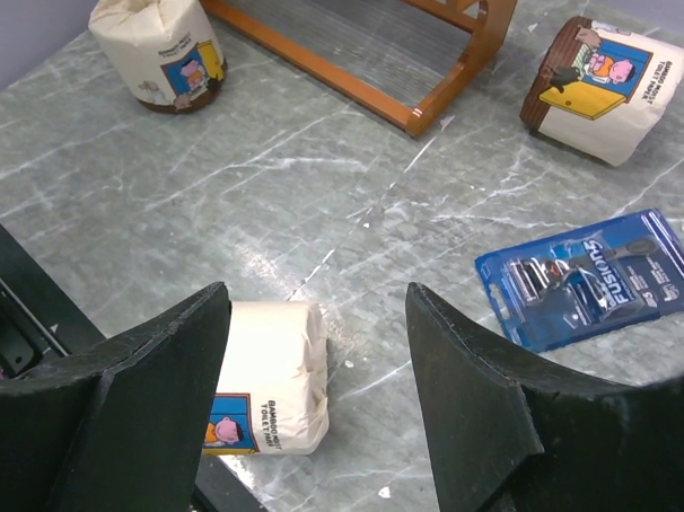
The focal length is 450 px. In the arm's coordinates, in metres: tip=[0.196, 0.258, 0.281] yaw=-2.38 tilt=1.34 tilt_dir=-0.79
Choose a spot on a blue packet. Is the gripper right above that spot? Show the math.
Blue packet: at (562, 289)
Spot straight below the gripper: (356, 398)
Gap right in the picture ≈ 0.193 m
Gap up in the picture ≈ 0.094 m
Picture right, in the arm's axes = (cos(yaw), sin(yaw)) = (cos(-2.38), sin(-2.38)) = (-0.724, -0.690)
Picture up, in the arm's axes = (-sin(yaw), cos(yaw)) = (0.690, -0.724)
Move = gap right * picture right + gap up * picture up = 0.193 * (-0.724, -0.690) + 0.094 * (0.690, -0.724) = (-0.075, -0.201) m
New position = tip + move = (0.196, 0.258) + (-0.075, -0.201) = (0.121, 0.057) m
Length of the move = sqrt((-0.075)^2 + (-0.201)^2) = 0.215 m
Lined up (within 0.02 m)? 0.215 >= 0.02, so no
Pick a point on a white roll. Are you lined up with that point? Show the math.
White roll: at (271, 399)
Spot straight below the gripper: (356, 398)
Gap right in the picture ≈ -0.052 m
Gap up in the picture ≈ -0.013 m
Picture right, in the arm's axes = (cos(yaw), sin(yaw)) = (cos(-2.38), sin(-2.38)) = (-0.724, -0.690)
Picture up, in the arm's axes = (-sin(yaw), cos(yaw)) = (0.690, -0.724)
Move = gap right * picture right + gap up * picture up = -0.052 * (-0.724, -0.690) + (-0.013) * (0.690, -0.724) = (0.029, 0.045) m
New position = tip + move = (0.196, 0.258) + (0.029, 0.045) = (0.225, 0.303) m
Length of the move = sqrt(0.029^2 + 0.045^2) = 0.054 m
Lined up (within 0.02 m)? 0.054 >= 0.02, so no
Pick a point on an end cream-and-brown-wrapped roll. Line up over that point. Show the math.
End cream-and-brown-wrapped roll: at (607, 80)
Spot straight below the gripper: (356, 398)
Gap right in the picture ≈ 0.239 m
Gap up in the picture ≈ 0.260 m
Picture right, in the arm's axes = (cos(yaw), sin(yaw)) = (cos(-2.38), sin(-2.38)) = (-0.724, -0.690)
Picture up, in the arm's axes = (-sin(yaw), cos(yaw)) = (0.690, -0.724)
Move = gap right * picture right + gap up * picture up = 0.239 * (-0.724, -0.690) + 0.260 * (0.690, -0.724) = (0.006, -0.353) m
New position = tip + move = (0.196, 0.258) + (0.006, -0.353) = (0.202, -0.095) m
Length of the move = sqrt(0.006^2 + (-0.353)^2) = 0.353 m
Lined up before the move (within 0.02 m)? 0.353 >= 0.02, so no
